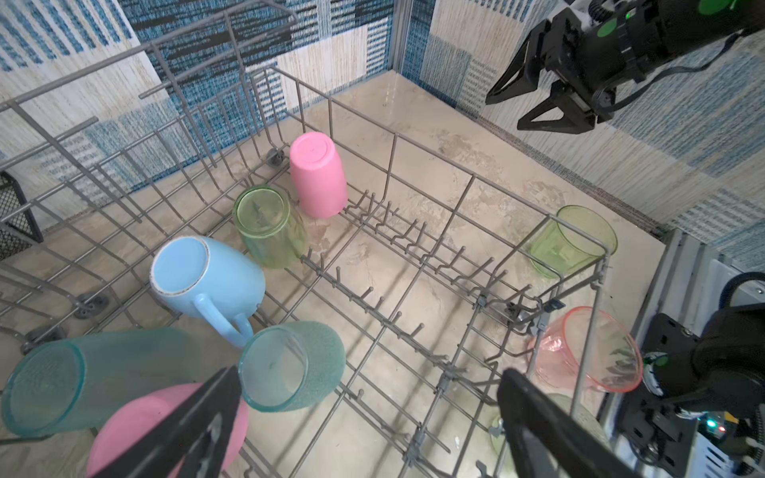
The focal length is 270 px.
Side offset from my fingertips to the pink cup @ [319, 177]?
5.7 centimeters left.
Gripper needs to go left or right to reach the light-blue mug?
Left.
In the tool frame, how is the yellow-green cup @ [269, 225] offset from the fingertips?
10.5 centimeters left; 4.1 centimeters down; 20.9 centimeters forward.
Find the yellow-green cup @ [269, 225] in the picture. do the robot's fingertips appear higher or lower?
Lower.
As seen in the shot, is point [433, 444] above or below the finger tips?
Below.
